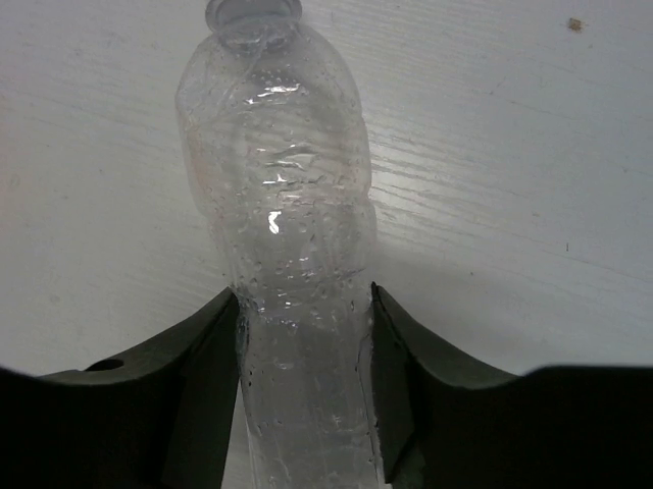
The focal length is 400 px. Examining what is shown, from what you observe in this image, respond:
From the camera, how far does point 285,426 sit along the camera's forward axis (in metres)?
0.162

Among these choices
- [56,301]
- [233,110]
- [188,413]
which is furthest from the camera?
[56,301]

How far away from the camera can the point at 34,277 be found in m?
0.176

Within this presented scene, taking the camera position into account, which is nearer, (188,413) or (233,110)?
(188,413)

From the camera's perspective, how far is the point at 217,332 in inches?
3.99

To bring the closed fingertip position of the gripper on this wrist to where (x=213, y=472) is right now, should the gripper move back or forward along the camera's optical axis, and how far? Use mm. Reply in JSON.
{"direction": "back", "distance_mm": 50}

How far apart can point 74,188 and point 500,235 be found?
18.7 centimetres

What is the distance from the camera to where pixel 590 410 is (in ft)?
0.106

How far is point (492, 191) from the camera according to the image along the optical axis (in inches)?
6.79

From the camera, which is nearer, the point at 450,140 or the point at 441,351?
the point at 441,351

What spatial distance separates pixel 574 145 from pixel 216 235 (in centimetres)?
15.8

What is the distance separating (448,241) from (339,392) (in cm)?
7.9

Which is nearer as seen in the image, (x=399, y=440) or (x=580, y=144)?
(x=399, y=440)

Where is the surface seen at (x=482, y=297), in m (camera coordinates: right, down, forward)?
(0.068, 0.021, 0.175)

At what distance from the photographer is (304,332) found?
0.520 ft

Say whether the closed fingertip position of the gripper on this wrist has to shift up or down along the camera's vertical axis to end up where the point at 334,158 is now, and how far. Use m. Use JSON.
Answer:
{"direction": "up", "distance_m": 0.054}

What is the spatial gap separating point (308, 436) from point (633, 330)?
0.492 feet

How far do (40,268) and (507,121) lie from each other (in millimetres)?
215

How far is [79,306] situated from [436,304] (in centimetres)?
15.9

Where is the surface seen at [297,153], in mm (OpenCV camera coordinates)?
(-12, -38, 157)

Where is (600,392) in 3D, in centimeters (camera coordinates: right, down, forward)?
(2.3, 1.2, 3.3)

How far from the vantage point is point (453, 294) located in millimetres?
175

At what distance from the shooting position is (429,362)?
3.12 inches

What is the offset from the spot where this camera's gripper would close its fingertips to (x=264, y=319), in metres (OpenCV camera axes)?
(-0.018, 0.010, 0.006)

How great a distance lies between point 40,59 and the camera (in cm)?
17.0

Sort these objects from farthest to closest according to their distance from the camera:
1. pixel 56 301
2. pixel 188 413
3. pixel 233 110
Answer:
pixel 56 301
pixel 233 110
pixel 188 413

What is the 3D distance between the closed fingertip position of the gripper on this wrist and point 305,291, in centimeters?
0.9
